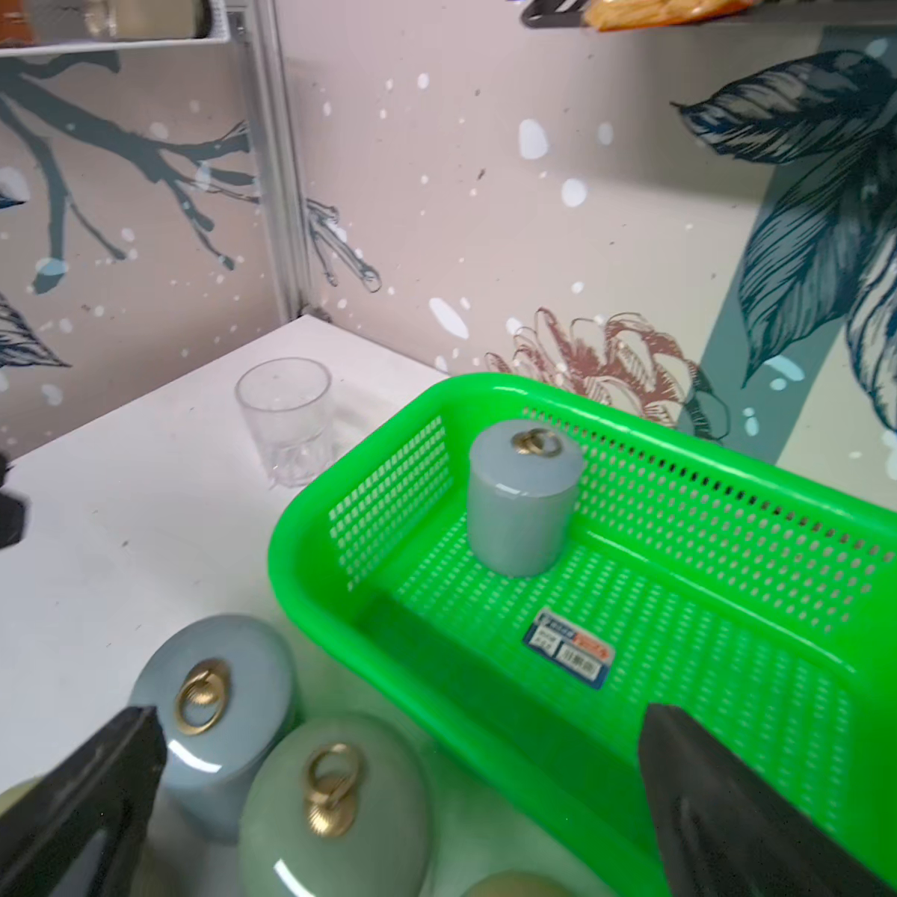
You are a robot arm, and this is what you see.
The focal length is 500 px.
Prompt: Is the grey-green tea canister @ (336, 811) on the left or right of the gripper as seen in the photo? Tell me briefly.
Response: Left, I think.

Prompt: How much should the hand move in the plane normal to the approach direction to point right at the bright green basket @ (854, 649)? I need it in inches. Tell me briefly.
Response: Go 11.4 inches right and 6.4 inches down.

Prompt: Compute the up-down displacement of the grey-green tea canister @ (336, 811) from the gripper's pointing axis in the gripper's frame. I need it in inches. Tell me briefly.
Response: Moving 4.8 inches down aligns it.

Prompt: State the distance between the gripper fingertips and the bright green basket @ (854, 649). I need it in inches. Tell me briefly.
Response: approx 14.7 inches

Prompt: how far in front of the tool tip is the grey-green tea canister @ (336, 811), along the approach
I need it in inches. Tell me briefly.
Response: 2.1 inches forward.

